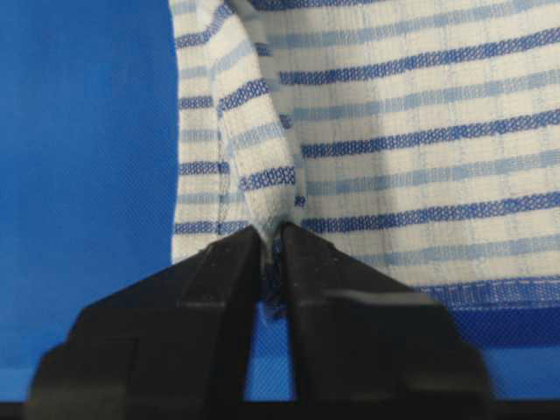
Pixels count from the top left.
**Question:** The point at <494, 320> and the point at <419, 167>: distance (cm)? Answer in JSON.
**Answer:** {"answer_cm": 6}

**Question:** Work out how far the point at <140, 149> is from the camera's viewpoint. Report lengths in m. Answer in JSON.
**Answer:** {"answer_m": 0.23}

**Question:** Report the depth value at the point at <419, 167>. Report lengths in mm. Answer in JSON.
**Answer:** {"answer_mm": 196}

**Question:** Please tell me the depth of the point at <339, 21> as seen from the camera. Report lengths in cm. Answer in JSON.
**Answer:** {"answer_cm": 20}

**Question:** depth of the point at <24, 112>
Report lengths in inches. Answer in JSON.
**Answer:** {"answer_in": 10}

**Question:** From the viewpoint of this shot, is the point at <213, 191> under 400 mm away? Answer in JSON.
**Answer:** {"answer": true}

